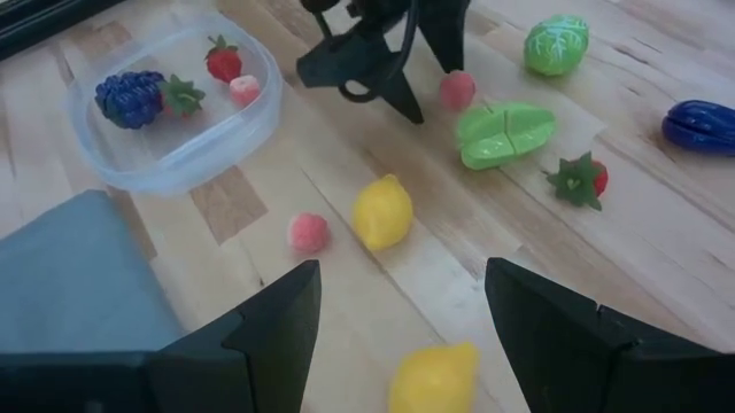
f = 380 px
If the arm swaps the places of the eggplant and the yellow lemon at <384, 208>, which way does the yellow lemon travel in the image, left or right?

Right.

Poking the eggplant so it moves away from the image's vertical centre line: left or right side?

Left.

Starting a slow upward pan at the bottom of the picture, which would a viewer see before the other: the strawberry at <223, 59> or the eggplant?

The eggplant.

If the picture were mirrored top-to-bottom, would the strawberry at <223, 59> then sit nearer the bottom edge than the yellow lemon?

Yes.

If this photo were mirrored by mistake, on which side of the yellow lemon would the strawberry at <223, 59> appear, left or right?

Right.

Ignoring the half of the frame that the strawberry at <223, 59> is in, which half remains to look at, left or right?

Right.

